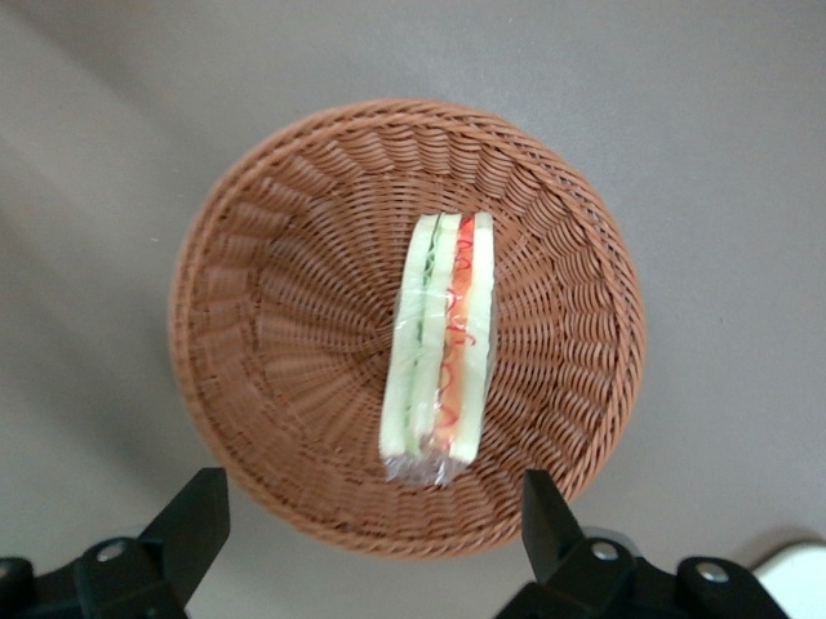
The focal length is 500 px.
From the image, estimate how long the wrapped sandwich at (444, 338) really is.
About 153 millimetres
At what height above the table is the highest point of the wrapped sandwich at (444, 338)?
About 134 millimetres
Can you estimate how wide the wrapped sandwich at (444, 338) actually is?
About 53 millimetres
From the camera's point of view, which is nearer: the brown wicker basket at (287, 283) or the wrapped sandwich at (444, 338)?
The wrapped sandwich
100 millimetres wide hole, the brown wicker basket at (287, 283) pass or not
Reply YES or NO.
NO
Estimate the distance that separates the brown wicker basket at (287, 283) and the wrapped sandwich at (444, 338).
About 143 millimetres
